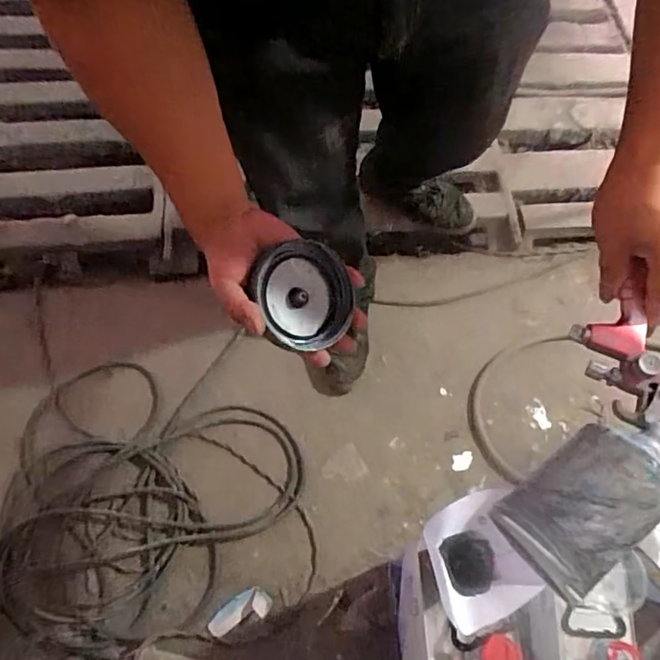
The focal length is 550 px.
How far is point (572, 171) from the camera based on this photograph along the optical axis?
49.64 inches

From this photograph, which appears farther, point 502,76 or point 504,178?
point 504,178

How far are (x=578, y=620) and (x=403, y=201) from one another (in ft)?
2.65

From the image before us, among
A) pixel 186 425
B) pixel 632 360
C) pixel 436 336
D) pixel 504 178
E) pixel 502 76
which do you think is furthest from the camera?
pixel 504 178

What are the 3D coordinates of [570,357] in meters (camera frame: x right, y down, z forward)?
(0.488, 0.056, 1.091)

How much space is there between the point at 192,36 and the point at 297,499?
0.74 m

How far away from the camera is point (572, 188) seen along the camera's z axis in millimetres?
1257

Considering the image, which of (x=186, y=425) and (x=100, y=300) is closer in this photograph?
(x=186, y=425)

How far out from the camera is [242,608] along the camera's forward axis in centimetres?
89.0

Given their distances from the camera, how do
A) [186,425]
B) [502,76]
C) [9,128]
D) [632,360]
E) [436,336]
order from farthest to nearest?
[9,128] > [436,336] > [186,425] > [502,76] > [632,360]

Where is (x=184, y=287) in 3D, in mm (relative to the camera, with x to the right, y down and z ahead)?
(-298, -86, 1161)

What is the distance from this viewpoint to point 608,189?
443 mm

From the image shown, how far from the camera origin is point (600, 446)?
0.40m

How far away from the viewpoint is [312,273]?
52.3cm

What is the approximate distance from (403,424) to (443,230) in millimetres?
420

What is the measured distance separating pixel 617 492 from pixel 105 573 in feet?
2.73

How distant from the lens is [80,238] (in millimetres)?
1231

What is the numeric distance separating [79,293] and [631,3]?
166.1 cm

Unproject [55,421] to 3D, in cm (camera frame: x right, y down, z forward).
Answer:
(-49.8, 16.8, 102.9)

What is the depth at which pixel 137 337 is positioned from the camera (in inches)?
44.36

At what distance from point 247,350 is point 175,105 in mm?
674

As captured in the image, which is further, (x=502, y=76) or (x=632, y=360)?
(x=502, y=76)

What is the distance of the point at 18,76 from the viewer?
1.57 metres
